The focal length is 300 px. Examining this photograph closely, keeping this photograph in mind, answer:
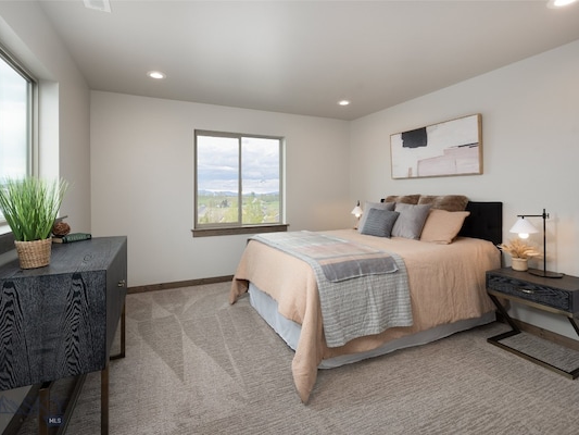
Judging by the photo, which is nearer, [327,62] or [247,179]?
[327,62]

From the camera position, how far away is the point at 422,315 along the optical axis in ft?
7.84

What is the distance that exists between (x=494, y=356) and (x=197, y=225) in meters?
3.55

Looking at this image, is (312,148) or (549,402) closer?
(549,402)

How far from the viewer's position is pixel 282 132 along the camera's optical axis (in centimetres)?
464

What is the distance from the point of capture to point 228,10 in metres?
2.05

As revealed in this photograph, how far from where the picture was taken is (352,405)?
1801 millimetres

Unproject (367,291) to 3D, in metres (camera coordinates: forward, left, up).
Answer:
(2.21, -0.57, -0.55)

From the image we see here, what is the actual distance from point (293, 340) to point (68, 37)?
3.02m

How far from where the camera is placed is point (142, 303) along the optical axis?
3394mm

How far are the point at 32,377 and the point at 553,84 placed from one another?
408 cm

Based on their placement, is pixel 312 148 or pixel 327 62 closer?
pixel 327 62

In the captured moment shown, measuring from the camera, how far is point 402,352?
2.41 meters

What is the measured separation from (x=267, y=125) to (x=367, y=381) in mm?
3628

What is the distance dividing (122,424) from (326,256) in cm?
165

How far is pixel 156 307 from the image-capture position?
130 inches

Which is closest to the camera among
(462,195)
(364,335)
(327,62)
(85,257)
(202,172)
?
(85,257)

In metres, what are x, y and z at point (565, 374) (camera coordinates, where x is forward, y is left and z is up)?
(2.10, -1.90, -1.08)

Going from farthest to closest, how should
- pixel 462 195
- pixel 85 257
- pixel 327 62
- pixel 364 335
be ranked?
pixel 462 195 > pixel 327 62 > pixel 364 335 > pixel 85 257

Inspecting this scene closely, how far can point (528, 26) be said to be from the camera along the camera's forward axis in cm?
227

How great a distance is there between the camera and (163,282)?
3.94 meters

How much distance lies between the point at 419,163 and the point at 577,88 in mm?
1558

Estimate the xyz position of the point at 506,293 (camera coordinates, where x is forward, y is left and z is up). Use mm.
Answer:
(2501, -1789, -622)
